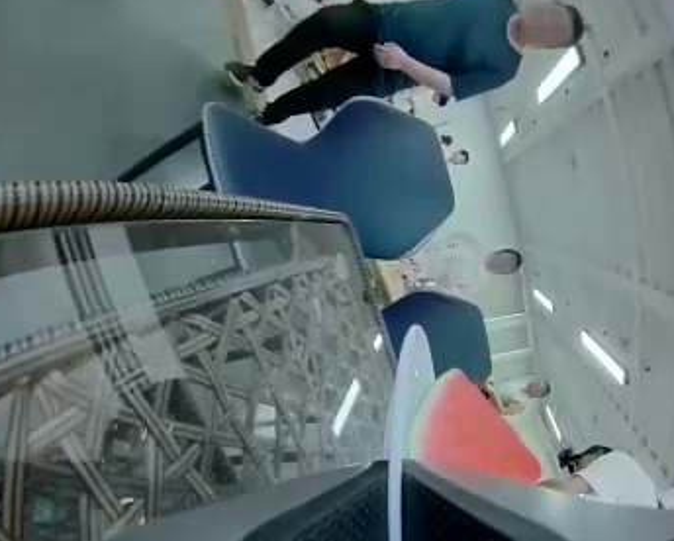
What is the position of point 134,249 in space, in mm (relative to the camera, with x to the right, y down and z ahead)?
(-93, -11, 128)

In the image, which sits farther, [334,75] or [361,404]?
[334,75]

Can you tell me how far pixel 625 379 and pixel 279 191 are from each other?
347.2cm

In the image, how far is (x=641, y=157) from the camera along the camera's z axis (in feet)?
5.375

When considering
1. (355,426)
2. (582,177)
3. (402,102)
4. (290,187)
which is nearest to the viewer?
(355,426)

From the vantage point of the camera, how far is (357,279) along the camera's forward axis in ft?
1.335

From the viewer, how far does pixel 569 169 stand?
306.8cm

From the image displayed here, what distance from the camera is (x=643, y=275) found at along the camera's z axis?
1893mm

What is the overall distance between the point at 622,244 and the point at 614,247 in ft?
0.620

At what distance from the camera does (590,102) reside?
85.65 inches

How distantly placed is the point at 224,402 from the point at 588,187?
4014mm

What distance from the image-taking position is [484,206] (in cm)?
558.4

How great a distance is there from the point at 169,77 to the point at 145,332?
142.5cm

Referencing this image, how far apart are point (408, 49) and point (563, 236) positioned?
3.959m

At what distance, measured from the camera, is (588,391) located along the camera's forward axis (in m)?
3.314

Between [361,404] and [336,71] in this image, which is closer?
[361,404]

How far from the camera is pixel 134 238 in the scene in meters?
0.128

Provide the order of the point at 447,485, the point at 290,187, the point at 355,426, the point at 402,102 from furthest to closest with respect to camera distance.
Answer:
1. the point at 402,102
2. the point at 290,187
3. the point at 355,426
4. the point at 447,485

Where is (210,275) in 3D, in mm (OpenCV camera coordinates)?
(-74, 2, 172)

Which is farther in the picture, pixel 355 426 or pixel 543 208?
pixel 543 208

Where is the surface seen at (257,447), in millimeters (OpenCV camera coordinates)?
(-51, 105, 159)

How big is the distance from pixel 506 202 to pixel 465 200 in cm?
87.4

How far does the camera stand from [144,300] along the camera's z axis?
0.419 ft
